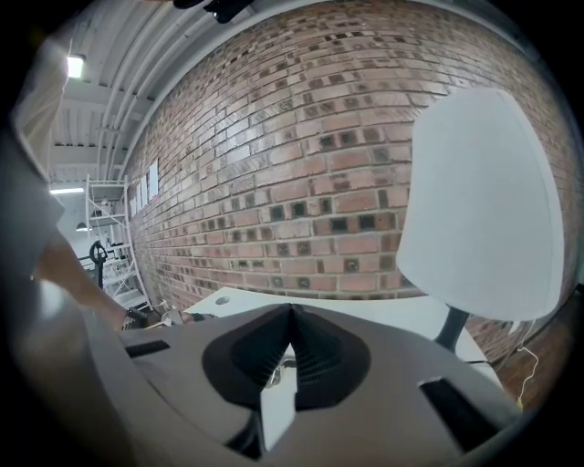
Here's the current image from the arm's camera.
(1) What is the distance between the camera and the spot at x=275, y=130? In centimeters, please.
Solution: about 38.7 cm
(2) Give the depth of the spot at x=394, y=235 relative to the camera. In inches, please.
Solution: about 12.4 in
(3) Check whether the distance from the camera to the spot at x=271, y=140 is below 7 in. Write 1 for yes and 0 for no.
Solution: 0
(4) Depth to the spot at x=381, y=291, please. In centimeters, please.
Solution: about 34.3 cm
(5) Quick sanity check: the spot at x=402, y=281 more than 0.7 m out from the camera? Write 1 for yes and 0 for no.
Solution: 0
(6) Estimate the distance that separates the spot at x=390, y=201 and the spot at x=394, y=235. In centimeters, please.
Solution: about 9.2 cm
